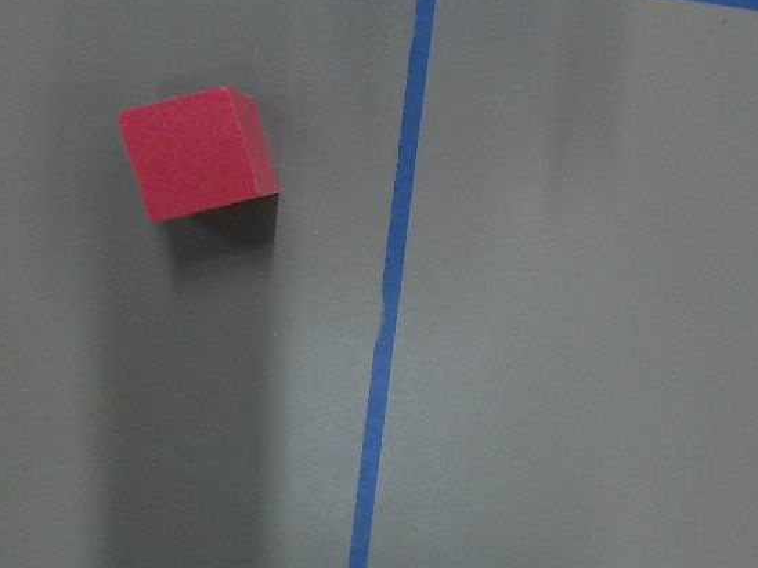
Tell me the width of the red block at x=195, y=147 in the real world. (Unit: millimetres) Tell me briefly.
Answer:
The red block at x=195, y=147: about 59 mm.
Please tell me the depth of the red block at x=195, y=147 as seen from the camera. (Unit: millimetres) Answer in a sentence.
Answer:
The red block at x=195, y=147 sits about 276 mm away.
